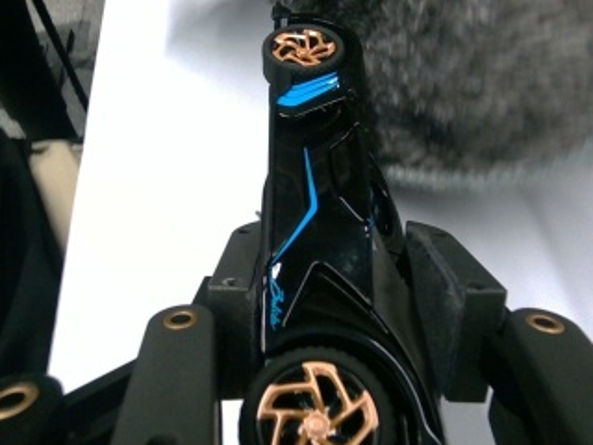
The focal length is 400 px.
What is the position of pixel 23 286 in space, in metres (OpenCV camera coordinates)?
(-0.157, 0.037, 0.230)

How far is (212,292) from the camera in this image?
0.232 ft

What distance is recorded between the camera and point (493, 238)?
151mm

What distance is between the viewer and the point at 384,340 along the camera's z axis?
0.230ft

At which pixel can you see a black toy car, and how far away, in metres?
[314,214], 0.080 metres

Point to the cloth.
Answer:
(508,75)

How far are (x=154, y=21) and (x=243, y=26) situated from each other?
51 mm

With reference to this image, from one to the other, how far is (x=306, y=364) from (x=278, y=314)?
0.037ft

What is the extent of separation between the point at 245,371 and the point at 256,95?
0.148m

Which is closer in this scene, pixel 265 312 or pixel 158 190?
pixel 265 312

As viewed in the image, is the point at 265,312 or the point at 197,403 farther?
the point at 265,312

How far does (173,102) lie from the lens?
0.192 m

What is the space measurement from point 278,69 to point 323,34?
0.015 metres

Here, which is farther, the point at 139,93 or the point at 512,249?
the point at 139,93

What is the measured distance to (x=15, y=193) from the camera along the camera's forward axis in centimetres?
26.2

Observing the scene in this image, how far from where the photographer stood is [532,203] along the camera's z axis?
15.7 cm

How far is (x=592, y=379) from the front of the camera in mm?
53

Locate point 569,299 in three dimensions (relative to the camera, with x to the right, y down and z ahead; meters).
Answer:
(0.095, 0.027, 0.139)

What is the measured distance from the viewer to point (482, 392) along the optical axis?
72 millimetres
